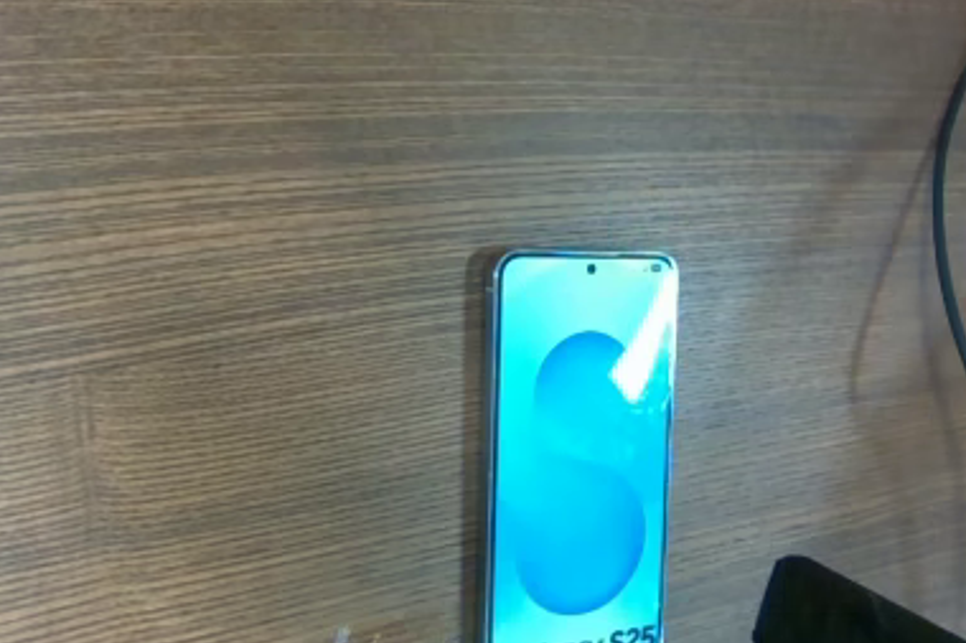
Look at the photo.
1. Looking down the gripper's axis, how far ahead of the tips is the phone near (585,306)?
0.170m.
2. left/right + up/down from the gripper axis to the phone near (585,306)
Right: 0.072m, down: 0.044m.
